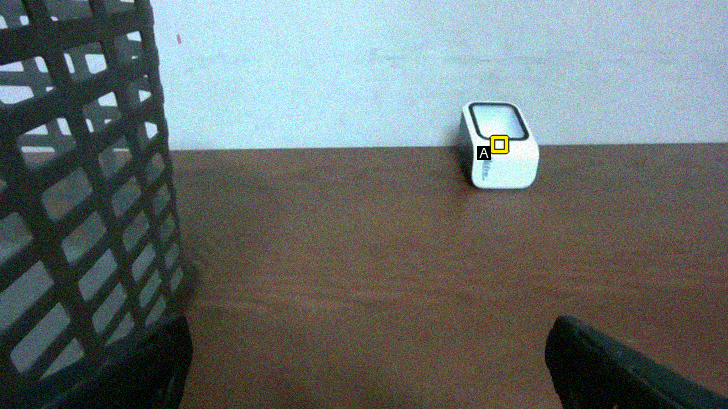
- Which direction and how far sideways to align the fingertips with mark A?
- Right: 17.5 cm.
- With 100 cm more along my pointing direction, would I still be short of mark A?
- No.
